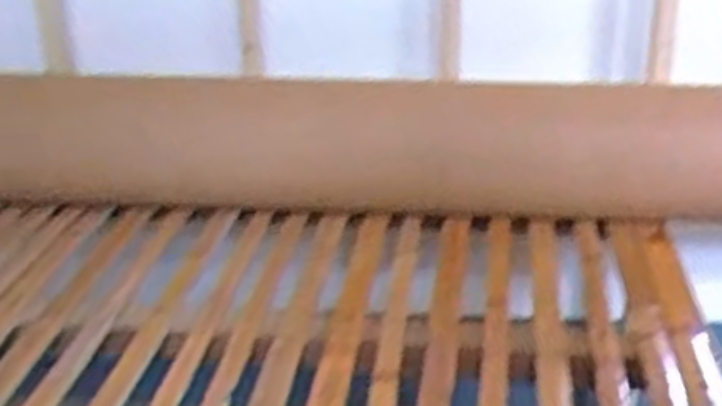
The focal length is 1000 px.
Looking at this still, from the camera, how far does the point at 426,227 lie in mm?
1347

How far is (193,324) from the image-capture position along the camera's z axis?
3.651 feet

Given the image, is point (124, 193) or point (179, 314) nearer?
point (179, 314)

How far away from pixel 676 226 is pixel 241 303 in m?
0.590

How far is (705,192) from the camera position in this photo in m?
1.220

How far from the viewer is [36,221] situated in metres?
1.364

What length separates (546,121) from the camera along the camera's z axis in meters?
1.225

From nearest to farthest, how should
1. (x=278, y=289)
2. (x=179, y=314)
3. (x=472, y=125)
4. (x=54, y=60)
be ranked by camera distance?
(x=179, y=314)
(x=472, y=125)
(x=278, y=289)
(x=54, y=60)

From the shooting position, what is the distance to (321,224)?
137.0 cm

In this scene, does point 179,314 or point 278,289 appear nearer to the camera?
point 179,314

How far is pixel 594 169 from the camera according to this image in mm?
1210

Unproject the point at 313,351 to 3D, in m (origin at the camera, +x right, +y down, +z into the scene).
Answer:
(-0.048, 0.150, 1.011)

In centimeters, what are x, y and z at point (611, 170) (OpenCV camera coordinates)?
(30.3, -3.9, 120.8)

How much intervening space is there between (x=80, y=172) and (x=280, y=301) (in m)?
0.321

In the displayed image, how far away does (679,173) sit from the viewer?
1.202 meters

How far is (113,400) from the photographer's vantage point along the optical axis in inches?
37.18

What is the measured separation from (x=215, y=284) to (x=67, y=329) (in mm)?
338

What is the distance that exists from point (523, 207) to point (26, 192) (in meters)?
0.661

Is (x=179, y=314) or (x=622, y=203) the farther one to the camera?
(x=622, y=203)

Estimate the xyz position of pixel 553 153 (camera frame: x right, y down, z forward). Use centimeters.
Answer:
(23.4, -6.0, 121.8)

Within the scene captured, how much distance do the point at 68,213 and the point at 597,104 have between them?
716mm

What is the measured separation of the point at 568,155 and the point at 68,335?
2.018ft

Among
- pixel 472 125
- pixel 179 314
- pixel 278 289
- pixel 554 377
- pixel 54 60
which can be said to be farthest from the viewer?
pixel 54 60
